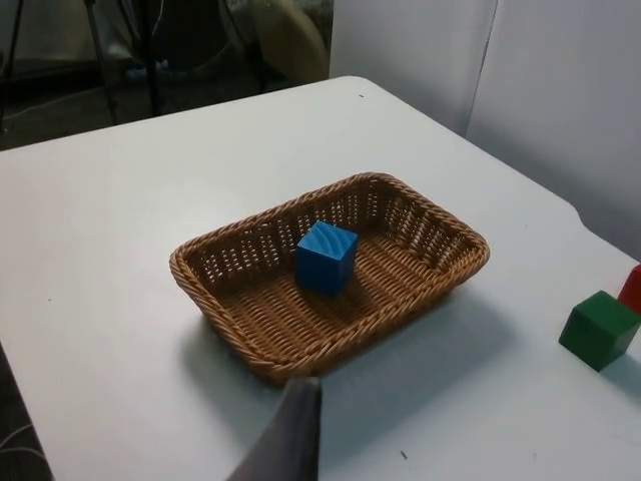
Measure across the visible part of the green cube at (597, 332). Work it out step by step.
Actual size ≈ 6.8 cm
Edges: (580, 358), (618, 301)
Apparent size = √((618 − 580)² + (358 − 301)²) = 69 px
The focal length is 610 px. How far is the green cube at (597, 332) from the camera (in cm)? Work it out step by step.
Depth = focal length × actual size / apparent size = 610 × 6.8 / 69 = 60.1 cm
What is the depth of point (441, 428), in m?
0.545
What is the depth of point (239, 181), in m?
0.830
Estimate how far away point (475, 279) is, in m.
0.710
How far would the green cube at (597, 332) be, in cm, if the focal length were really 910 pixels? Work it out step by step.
Depth = focal length × actual size / apparent size = 910 × 6.8 / 69 = 89.7 cm
